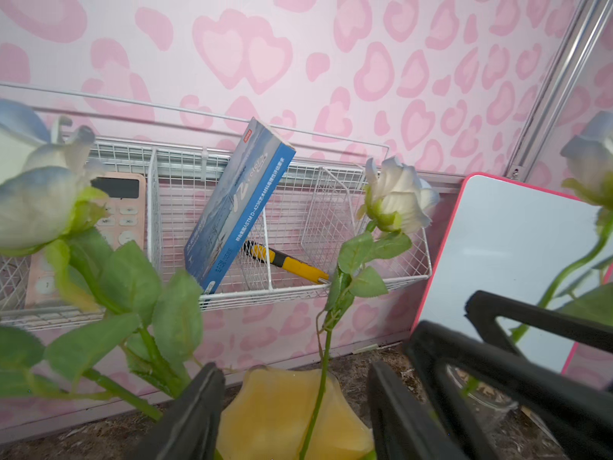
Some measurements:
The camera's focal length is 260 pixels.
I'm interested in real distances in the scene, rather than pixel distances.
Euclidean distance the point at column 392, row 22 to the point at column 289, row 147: 29.2 centimeters
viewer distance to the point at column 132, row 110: 28.5 centimeters
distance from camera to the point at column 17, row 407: 36.0 centimeters
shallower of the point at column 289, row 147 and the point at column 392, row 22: the point at column 289, row 147
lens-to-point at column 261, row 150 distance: 24.2 centimeters
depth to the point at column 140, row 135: 29.7 centimeters
